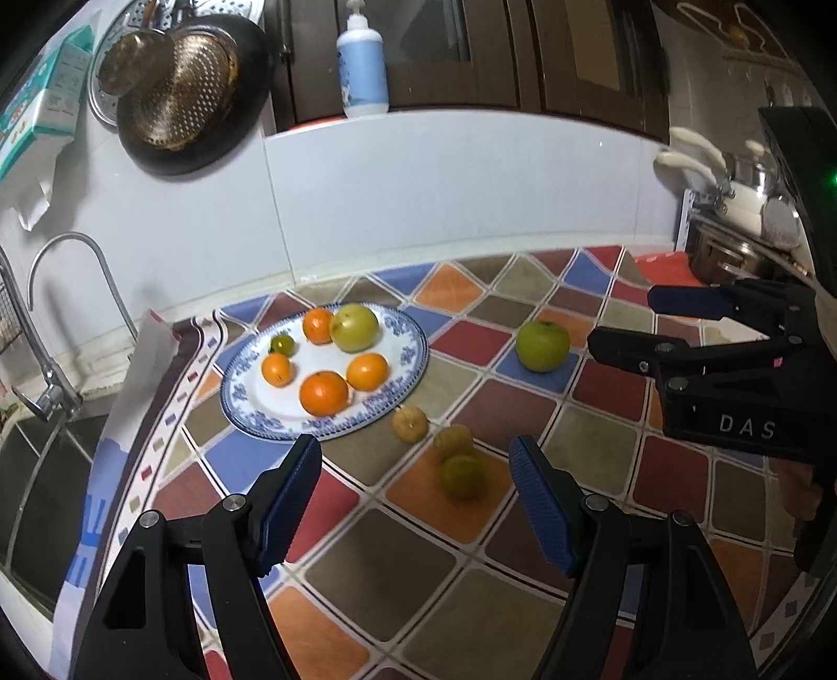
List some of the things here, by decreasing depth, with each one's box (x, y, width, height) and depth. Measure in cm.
- orange fruit: [302, 308, 31, 37]; 33.1 cm
- green lime: [269, 334, 27, 23]; 32.5 cm
- green apple: [330, 303, 49, 50]; 30.6 cm
- orange fruit: [261, 353, 32, 35]; 28.4 cm
- orange fruit: [346, 353, 43, 38]; 27.0 cm
- blue and white plate: [220, 303, 208, 138]; 26.5 cm
- green apple: [515, 320, 55, 53]; 25.8 cm
- orange fruit: [299, 371, 50, 46]; 24.2 cm
- green lime: [441, 454, 46, 47]; 18.3 cm

